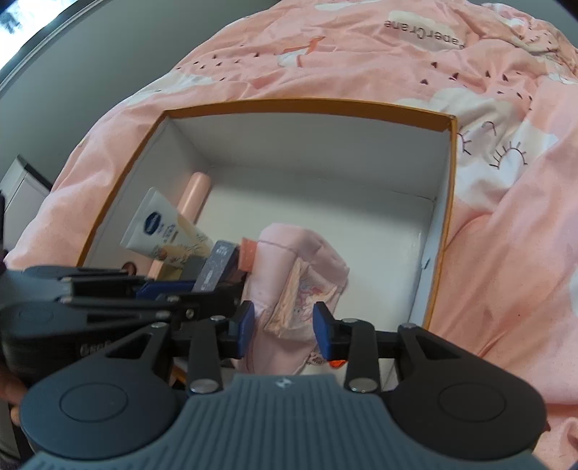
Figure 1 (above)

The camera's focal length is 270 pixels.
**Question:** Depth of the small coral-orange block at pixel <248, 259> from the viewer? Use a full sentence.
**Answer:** Looking through the camera, the small coral-orange block at pixel <248, 259> is about 7.2 inches away.

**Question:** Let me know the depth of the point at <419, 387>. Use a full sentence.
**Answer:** The z-distance from the camera to the point at <419, 387> is 2.0 inches.

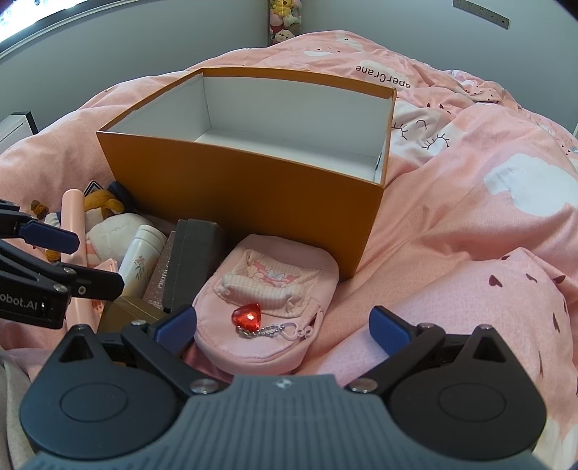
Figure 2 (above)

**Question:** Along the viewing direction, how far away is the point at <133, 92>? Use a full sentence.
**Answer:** Along the camera's viewing axis, the point at <133, 92> is 14.1 inches out.

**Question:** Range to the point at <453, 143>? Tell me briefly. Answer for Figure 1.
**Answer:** The scene depth at the point at <453, 143> is 5.6 inches.

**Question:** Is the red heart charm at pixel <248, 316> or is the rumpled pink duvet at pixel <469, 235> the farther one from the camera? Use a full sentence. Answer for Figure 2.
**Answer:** For the red heart charm at pixel <248, 316> versus the rumpled pink duvet at pixel <469, 235>, the deeper object is the rumpled pink duvet.

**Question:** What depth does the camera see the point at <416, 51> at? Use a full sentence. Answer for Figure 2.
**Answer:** From where the picture was taken, the point at <416, 51> is about 57.4 inches away.

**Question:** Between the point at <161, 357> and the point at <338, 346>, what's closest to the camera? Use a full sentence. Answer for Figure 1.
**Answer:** Of the point at <338, 346> and the point at <161, 357>, the one nearer the lens is the point at <161, 357>.

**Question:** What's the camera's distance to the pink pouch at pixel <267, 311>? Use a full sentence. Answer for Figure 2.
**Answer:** The camera sees the pink pouch at pixel <267, 311> at a depth of 7.0 inches.

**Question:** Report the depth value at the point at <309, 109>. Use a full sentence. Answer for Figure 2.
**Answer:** The point at <309, 109> has a depth from the camera of 13.8 inches.

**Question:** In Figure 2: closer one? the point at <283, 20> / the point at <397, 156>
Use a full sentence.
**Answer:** When the point at <283, 20> and the point at <397, 156> are compared by distance to the camera, the closer is the point at <397, 156>.

